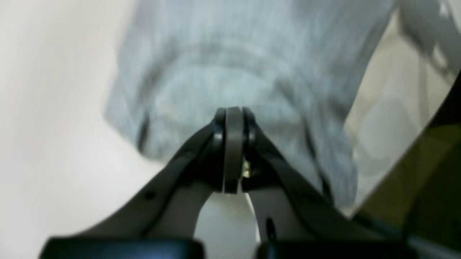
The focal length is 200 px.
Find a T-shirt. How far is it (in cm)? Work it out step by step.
Location: (252, 61)
Endpoints: (125, 36), (355, 96)
Size in pixels = √((355 − 125)² + (96 − 36)²) = 238 px
Physical size ≈ 22.9 cm
Distance = focal length × physical size ÷ size in pixels = 200 × 22.9 ÷ 238 = 19.2 cm
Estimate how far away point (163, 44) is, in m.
0.18
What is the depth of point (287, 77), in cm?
18.5
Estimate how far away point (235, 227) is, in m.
0.19
